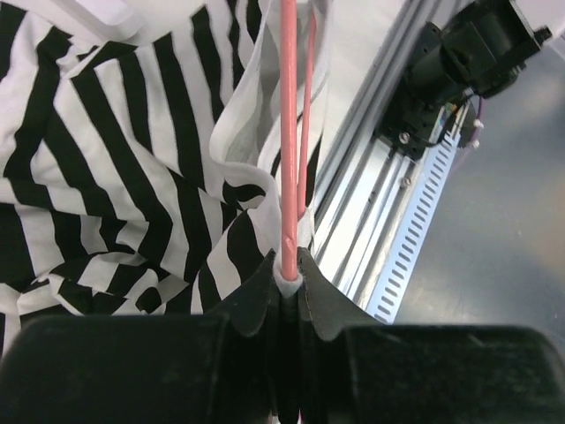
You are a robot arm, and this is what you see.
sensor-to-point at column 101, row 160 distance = 28.2 centimetres
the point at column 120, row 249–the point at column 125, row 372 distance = 27.4 centimetres
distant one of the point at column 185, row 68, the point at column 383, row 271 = the point at column 383, row 271
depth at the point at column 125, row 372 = 3.1 centimetres
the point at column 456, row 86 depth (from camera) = 38.0 centimetres
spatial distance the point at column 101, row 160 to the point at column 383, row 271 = 30.4 centimetres
